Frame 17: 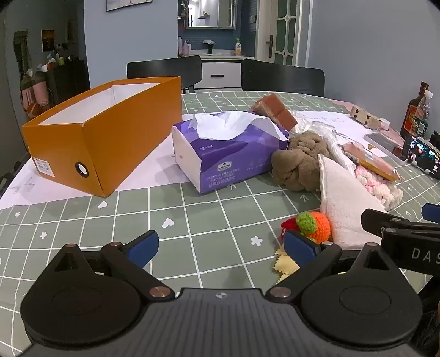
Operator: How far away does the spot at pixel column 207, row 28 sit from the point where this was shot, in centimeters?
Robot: 189.7 centimeters.
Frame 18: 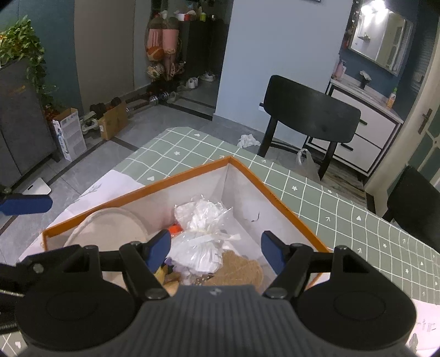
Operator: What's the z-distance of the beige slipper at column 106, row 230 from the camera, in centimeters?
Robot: 22.1 centimeters.
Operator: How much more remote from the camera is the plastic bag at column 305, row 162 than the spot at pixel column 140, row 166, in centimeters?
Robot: 21.2 centimeters.
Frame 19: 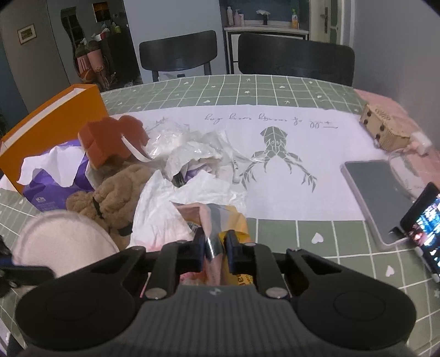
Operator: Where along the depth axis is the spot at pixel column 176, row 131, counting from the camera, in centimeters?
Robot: 29.3 centimeters.
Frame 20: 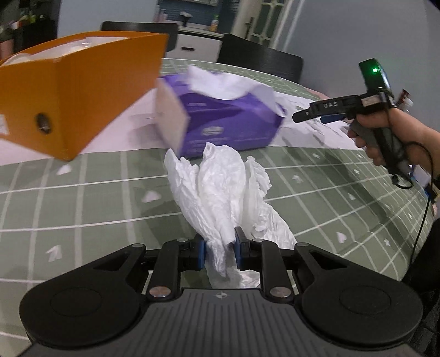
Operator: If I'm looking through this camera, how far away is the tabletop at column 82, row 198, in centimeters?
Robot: 16.1 centimeters.
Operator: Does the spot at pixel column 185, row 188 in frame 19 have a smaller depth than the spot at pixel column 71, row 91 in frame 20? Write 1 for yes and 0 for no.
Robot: 0
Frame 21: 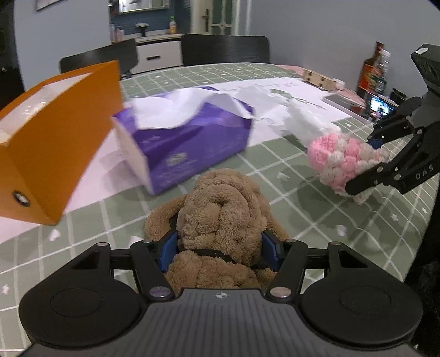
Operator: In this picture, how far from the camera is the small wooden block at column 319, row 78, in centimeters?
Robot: 57.1 centimeters.
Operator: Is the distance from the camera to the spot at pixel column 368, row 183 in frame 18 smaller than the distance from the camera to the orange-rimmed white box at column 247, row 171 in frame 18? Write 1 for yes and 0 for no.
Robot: 0
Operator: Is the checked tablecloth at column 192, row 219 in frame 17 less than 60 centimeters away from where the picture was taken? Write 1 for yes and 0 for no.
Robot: 1
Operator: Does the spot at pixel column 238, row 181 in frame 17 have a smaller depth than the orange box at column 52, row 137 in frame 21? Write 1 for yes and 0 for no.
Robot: 0
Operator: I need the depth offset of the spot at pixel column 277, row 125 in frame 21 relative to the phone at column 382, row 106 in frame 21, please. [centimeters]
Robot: -6.3 centimeters.
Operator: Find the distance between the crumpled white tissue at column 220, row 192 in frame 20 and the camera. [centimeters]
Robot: 14.1 centimeters.
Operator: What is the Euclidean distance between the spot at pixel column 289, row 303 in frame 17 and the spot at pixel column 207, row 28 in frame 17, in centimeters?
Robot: 262.3 centimeters.
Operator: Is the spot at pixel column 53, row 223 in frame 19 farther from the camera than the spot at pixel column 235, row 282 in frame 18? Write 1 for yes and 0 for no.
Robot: 0
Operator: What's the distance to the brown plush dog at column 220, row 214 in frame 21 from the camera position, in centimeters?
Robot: 13.0 centimeters.
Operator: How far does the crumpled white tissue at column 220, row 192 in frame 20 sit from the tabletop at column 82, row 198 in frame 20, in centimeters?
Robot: 13.1 centimeters.
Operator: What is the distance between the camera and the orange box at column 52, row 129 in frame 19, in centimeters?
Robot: 32.5 centimeters.
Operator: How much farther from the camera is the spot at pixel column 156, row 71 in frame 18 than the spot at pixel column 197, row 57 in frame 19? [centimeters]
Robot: 128.9 centimeters.
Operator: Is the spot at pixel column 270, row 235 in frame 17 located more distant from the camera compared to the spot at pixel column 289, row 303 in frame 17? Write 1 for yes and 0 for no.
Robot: 1
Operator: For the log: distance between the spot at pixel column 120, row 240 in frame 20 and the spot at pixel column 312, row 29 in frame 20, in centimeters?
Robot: 135.5 centimeters.
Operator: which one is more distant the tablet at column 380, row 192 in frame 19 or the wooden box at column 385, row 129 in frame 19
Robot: The wooden box.
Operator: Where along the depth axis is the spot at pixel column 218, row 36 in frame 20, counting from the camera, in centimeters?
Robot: 170.1 centimeters.
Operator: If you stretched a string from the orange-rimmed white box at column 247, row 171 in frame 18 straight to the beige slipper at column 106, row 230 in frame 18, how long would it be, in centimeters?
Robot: 21.0 centimeters.
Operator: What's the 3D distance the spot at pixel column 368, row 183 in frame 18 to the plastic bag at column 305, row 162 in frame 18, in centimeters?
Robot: 151.7 centimeters.
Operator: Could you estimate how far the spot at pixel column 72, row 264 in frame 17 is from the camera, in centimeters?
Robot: 6.9 centimeters.
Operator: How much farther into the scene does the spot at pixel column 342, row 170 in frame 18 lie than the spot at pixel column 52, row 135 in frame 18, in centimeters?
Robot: 52.7 centimeters.
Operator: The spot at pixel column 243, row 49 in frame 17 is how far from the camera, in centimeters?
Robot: 204.2 centimeters.
